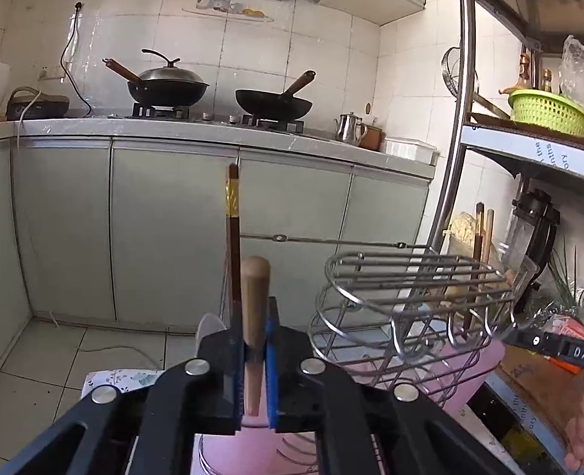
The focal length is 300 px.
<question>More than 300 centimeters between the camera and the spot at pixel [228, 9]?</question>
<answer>No</answer>
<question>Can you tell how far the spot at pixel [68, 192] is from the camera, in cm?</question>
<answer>74.8 centimeters</answer>
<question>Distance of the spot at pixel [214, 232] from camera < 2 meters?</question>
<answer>Yes</answer>
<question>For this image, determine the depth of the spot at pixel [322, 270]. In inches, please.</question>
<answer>44.6 inches</answer>
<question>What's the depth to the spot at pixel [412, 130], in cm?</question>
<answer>125.0 centimeters</answer>
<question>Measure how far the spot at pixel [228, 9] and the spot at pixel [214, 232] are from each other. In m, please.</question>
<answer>1.108 meters</answer>
